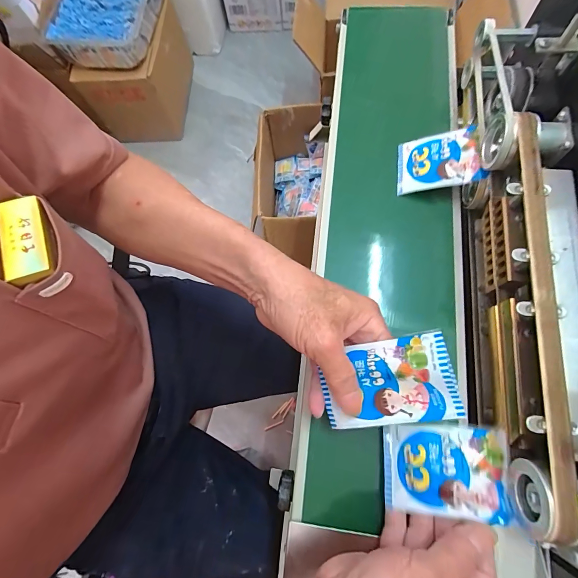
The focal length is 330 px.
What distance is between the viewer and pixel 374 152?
649 mm

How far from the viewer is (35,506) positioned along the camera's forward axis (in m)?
0.231

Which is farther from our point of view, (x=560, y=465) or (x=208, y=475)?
(x=208, y=475)

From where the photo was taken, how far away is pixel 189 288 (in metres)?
0.494

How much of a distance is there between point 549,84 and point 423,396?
31.5 centimetres

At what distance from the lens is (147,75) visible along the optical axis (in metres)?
1.021

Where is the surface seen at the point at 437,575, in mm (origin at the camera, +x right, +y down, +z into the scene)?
(91, 175, 202)

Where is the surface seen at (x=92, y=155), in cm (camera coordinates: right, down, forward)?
(-16.2, -11.0, 27.1)

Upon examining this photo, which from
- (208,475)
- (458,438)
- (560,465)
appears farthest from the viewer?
(208,475)

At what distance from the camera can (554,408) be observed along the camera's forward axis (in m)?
0.224

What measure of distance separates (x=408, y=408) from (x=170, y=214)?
0.829 ft

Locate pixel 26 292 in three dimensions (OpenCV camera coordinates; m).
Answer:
(-0.150, 0.002, 0.188)

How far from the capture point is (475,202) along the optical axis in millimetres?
352

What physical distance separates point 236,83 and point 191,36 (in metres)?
0.230

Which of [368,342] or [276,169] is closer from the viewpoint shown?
[368,342]

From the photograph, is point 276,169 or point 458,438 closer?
point 458,438

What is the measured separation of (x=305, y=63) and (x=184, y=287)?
50.60 inches

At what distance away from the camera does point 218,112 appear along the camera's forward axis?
1294mm

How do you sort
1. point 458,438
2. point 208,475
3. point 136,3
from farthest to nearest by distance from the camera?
point 136,3 → point 208,475 → point 458,438

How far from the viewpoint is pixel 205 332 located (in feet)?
1.579

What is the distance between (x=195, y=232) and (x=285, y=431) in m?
0.793

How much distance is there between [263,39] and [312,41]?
549 millimetres

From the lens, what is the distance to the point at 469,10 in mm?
1066
